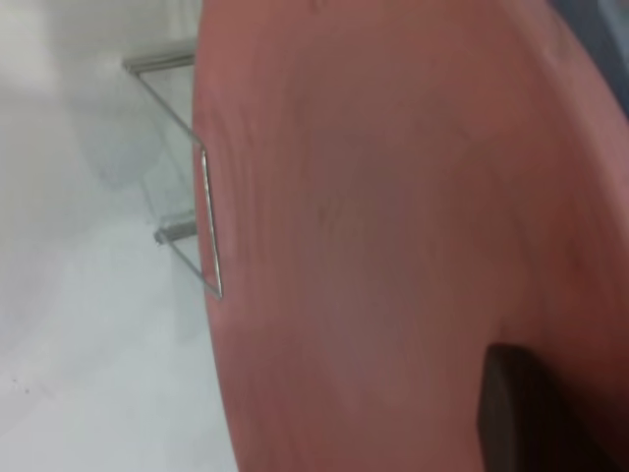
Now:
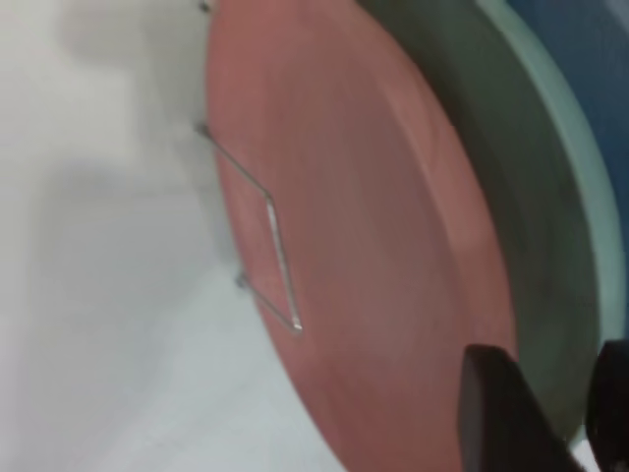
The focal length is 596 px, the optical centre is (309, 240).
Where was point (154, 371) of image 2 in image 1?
[37, 312]
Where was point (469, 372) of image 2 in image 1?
on the gripper
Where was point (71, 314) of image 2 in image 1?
out of view
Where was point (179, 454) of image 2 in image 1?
[54, 405]
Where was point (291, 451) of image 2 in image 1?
[178, 414]
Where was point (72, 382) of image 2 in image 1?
out of view
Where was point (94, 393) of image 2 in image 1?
out of view
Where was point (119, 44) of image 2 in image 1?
out of view
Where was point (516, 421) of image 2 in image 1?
on the gripper
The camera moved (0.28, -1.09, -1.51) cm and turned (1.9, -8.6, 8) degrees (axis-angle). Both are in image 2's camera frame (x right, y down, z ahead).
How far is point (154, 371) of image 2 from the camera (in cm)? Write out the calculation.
Match in image 1: (37, 312)
Lens distortion: small
With the camera's turn undone = (37, 312) rotated by (-1.9, 8.6, -8) degrees = (151, 357)
Shift in y = 357 - 371 = -14 px
Pixels from centre = 357 - 240 = 117 px
Depth = (focal length · move down - pixels from centre · move ahead) / shift = (596 · (-1.09) - 117 · (-1.51)) / (-14) = (-649.64 - (-176.67)) / (-14) = -472.97 / (-14) = 33.8 cm
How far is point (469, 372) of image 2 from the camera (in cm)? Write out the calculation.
Match in image 1: it moves with the camera, so can't triangulate
Depth ≈ 11.8 cm
